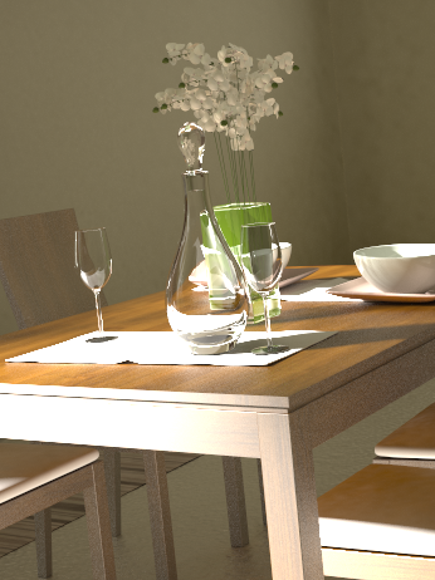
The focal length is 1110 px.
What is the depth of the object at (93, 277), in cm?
230.6
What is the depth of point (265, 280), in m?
1.983
